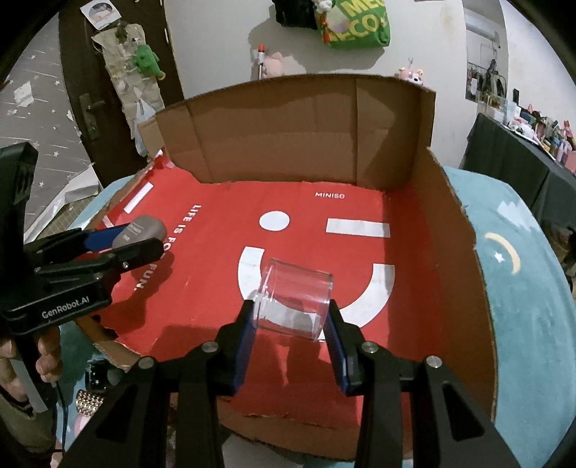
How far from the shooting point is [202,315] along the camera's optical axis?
0.540 feet

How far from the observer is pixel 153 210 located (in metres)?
0.257

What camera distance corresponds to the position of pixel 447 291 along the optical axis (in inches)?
4.49

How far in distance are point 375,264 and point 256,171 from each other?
19.6cm

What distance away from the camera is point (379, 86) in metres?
0.160

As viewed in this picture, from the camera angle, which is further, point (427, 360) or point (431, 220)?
point (431, 220)

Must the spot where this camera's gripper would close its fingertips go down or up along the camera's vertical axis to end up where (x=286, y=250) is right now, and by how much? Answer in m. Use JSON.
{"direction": "up", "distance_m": 0.036}

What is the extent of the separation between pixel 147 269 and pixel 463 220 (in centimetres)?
28.5

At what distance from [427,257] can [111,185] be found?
2.300 feet

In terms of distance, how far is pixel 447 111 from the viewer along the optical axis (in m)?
0.778

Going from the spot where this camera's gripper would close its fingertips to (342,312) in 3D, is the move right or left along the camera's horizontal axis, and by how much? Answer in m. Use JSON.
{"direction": "right", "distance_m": 0.038}

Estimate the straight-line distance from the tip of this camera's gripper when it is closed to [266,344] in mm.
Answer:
38

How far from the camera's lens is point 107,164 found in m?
0.759

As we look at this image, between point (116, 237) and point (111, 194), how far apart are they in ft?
1.293

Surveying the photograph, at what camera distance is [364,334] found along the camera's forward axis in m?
0.141

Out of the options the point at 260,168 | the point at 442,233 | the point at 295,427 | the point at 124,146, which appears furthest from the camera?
the point at 124,146

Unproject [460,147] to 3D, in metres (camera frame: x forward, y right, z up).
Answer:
(0.892, 1.003, 0.597)

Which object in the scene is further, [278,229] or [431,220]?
[278,229]

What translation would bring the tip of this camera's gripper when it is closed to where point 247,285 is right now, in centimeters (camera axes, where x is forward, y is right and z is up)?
(5.1, -3.6, 0.7)

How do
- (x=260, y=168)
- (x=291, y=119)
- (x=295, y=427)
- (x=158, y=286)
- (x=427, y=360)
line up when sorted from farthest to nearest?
(x=260, y=168) → (x=291, y=119) → (x=158, y=286) → (x=295, y=427) → (x=427, y=360)

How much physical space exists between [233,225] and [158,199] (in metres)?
0.135

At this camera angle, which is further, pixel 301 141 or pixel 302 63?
pixel 302 63

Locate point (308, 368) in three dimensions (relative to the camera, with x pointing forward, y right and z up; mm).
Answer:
(130, 13, -78)

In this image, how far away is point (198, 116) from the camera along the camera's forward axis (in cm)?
23.3

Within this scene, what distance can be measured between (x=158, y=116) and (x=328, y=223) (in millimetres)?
289

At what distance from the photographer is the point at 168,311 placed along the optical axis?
16.9cm

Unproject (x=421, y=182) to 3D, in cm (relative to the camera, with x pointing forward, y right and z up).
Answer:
(18.7, 13.4, 6.8)
